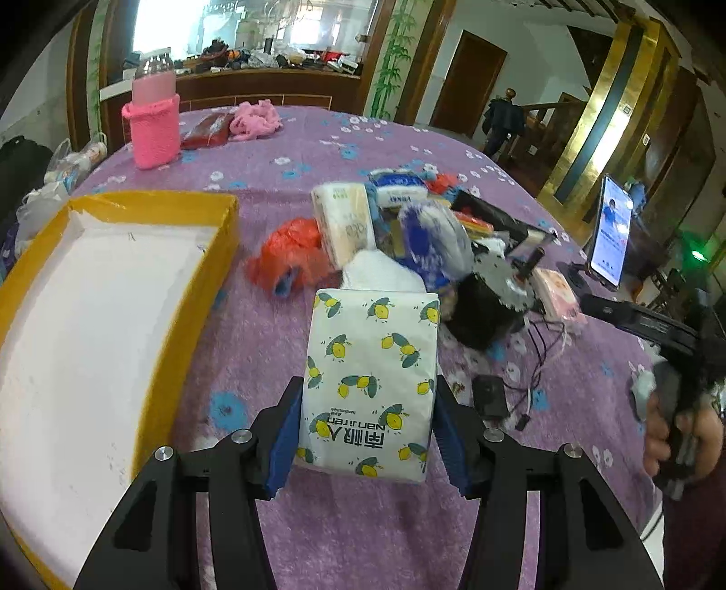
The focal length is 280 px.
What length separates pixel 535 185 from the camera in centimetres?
227.9

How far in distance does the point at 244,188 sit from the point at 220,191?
1.09 inches

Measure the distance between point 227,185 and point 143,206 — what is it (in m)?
0.11

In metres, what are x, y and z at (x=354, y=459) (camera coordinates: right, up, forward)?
(-0.005, -0.055, 0.095)

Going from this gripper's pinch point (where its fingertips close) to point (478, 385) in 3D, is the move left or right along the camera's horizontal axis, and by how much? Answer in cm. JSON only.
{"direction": "right", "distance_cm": 7.5}

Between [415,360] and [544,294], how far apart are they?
22.2 centimetres

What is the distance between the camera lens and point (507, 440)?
7.2 centimetres

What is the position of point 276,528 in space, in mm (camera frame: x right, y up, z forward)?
(-45, -107, 104)

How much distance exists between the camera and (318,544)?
0.10 m

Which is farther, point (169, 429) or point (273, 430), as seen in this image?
point (169, 429)

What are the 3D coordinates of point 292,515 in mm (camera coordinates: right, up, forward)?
(-37, -101, 110)

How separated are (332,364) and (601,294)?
446 mm

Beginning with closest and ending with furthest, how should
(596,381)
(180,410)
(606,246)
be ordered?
(180,410), (596,381), (606,246)

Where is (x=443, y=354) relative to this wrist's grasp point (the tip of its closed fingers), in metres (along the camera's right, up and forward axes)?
(0.054, 0.005, 0.063)

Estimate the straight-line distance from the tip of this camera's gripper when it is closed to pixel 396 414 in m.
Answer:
0.04

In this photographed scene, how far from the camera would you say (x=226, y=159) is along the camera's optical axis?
0.31 m

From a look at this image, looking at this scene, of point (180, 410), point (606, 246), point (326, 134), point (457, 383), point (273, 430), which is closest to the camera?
point (273, 430)

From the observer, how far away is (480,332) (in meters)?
0.19

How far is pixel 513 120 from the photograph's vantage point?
2133 mm

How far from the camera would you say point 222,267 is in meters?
0.18

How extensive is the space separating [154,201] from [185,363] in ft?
0.52

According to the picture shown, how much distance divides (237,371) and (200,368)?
24 millimetres

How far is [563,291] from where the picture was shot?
249 millimetres

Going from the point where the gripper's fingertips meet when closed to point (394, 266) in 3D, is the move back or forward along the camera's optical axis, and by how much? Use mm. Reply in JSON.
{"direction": "forward", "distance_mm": 56}

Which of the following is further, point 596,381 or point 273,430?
point 596,381

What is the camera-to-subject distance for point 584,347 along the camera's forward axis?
0.781 feet

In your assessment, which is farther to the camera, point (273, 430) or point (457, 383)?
point (457, 383)
